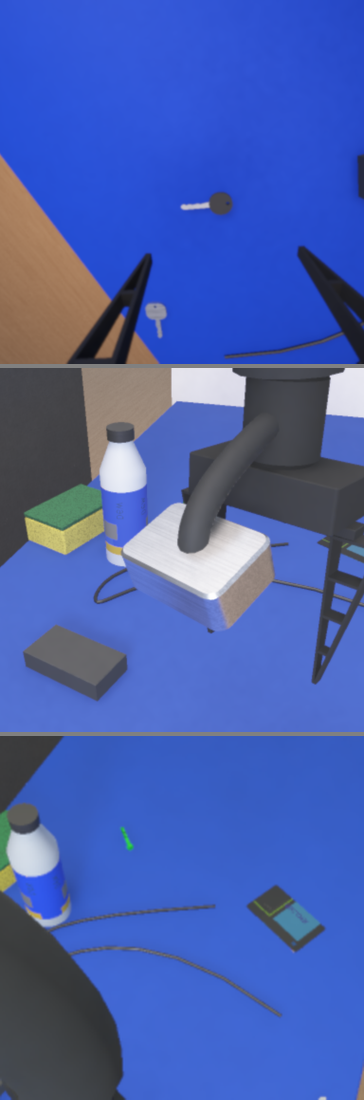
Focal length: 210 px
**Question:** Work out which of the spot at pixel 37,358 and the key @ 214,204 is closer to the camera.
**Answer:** the key @ 214,204

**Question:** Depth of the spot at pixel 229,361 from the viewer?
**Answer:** 0.289 meters

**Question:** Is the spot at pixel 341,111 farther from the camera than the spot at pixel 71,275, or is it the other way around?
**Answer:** the spot at pixel 71,275

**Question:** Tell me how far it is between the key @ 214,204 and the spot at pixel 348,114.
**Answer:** 0.156 meters

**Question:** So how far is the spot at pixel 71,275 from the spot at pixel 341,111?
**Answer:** 1.537 meters

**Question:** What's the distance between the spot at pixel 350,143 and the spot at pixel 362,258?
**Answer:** 0.137 meters

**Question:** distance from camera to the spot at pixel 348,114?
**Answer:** 0.178 meters

